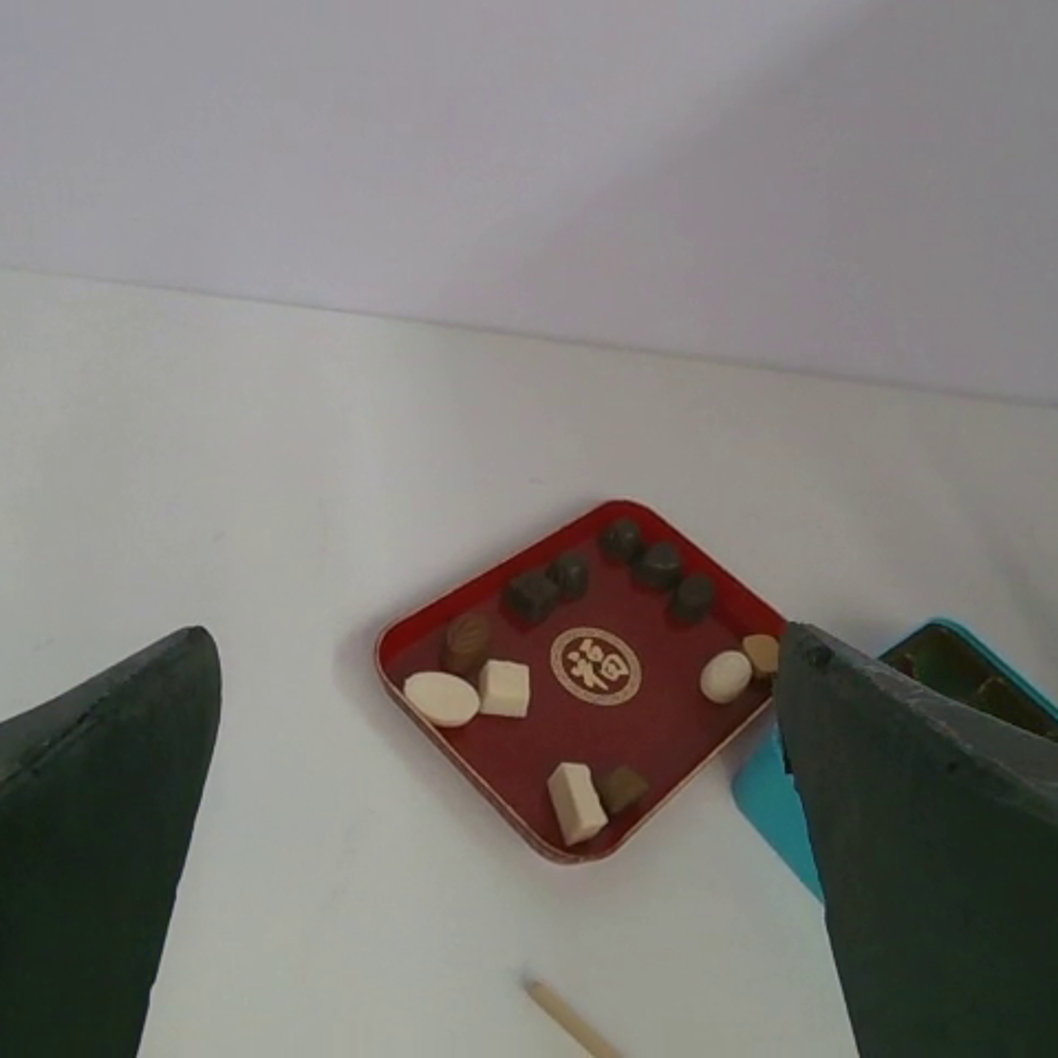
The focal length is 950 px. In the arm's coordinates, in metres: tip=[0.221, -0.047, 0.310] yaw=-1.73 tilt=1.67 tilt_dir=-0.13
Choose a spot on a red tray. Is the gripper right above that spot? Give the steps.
Red tray: at (660, 732)
Spot straight below the gripper: below the picture
Error right in the picture ≈ 0.166 m
Error up in the picture ≈ 0.208 m
Picture right, in the arm's axes = (cos(yaw), sin(yaw)) = (cos(-1.73), sin(-1.73)) = (-0.159, -0.987)
Picture up, in the arm's axes = (-sin(yaw), cos(yaw)) = (0.987, -0.159)
Move = error right × picture right + error up × picture up = 0.166 × (-0.159, -0.987) + 0.208 × (0.987, -0.159) = (0.179, -0.197) m
New position = tip + move = (0.221, -0.047) + (0.179, -0.197) = (0.400, -0.244) m
Length of the move = √(0.179² + (-0.197)²) = 0.266 m
Lined up (within 0.02 m)? 0.266 ≥ 0.02, so no
